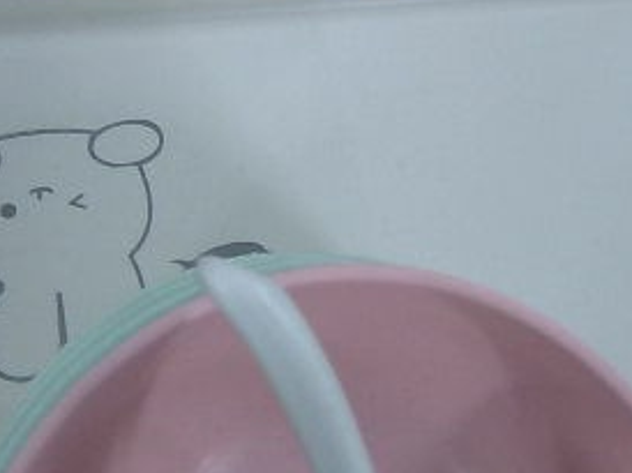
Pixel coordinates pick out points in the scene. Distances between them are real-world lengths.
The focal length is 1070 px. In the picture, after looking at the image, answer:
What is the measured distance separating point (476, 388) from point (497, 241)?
0.06m

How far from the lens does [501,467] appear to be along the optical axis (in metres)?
0.28

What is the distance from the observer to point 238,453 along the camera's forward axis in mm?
273

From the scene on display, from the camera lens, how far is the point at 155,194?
288 mm

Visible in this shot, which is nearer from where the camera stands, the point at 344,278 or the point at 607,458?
the point at 344,278

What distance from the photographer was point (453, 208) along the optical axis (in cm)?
30.9

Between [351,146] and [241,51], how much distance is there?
0.134 ft

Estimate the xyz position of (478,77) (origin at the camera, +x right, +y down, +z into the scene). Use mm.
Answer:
(48, -47, 312)

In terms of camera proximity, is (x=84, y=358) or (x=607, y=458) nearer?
(x=607, y=458)

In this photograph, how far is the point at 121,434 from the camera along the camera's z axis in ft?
0.82

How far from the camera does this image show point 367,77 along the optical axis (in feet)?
1.00

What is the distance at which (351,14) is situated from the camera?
304 mm

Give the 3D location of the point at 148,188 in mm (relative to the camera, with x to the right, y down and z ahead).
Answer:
(-45, -13, 288)

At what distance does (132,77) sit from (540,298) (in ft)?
0.43

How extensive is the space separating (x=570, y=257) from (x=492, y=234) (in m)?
0.03

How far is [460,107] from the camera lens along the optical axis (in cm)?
31.1

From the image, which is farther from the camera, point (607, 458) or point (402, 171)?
point (402, 171)

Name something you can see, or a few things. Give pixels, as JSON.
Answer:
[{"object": "spoon", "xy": [326, 444]}]
